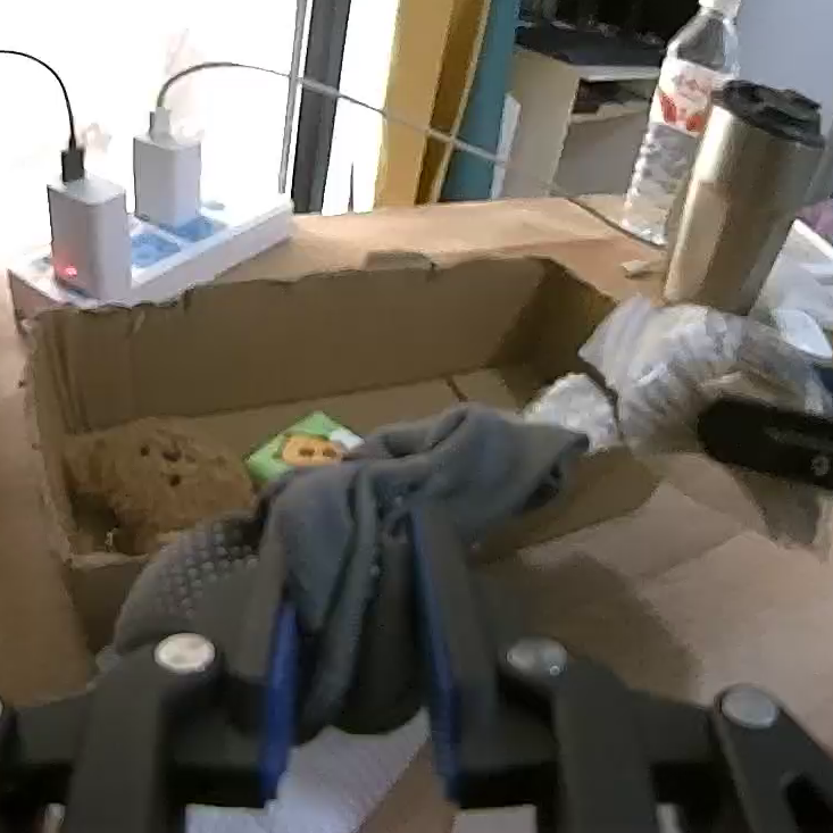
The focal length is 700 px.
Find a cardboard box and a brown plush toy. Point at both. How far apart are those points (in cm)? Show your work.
Cardboard box: at (368, 347), depth ~ 33.5 cm
Brown plush toy: at (160, 475), depth ~ 24.4 cm
Gap in the image plane ~ 9.0 cm
Depth gap = 33.5 - 24.4 = 9.1 cm
Straight-line distance = sqrt(gap in the image plane**2 + depth gap**2) = sqrt(9.0**2 + 9.1**2) = 12.8 cm
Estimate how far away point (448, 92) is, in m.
1.069
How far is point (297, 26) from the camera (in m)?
1.211
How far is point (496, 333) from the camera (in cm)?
36.4
